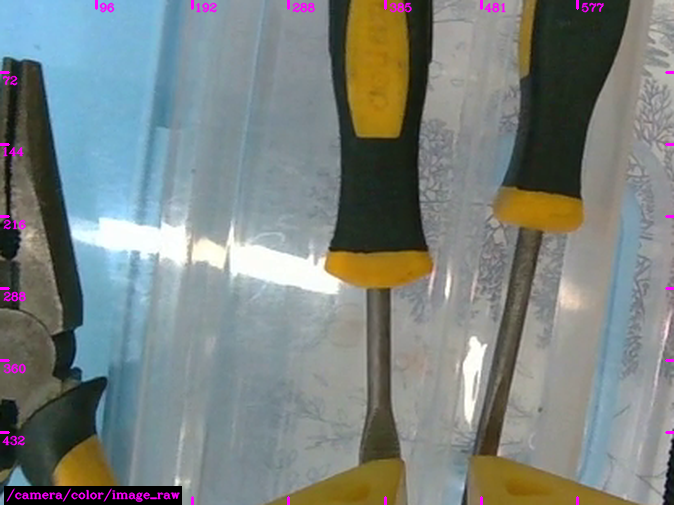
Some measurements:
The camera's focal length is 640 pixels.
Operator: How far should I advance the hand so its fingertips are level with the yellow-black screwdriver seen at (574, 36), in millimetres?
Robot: 29
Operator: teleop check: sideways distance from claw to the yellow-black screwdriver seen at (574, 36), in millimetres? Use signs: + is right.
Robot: 20
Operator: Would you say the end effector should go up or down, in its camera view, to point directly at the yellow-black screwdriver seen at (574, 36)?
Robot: up
